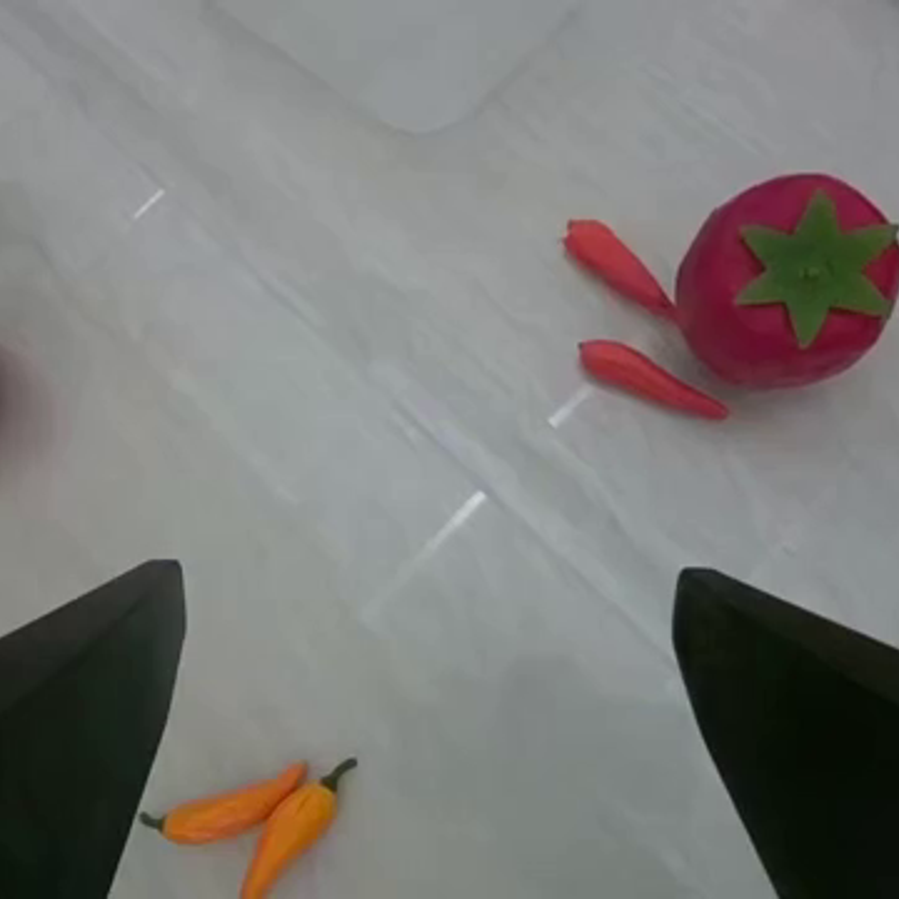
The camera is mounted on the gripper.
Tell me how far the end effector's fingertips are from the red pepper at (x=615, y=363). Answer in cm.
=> 21.4
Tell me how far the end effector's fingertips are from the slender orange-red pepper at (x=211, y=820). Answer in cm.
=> 21.3
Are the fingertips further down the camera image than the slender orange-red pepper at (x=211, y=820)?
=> no
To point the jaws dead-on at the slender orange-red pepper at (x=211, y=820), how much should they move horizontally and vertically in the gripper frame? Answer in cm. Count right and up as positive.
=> -6.4, -16.2
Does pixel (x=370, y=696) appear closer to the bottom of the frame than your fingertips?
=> yes
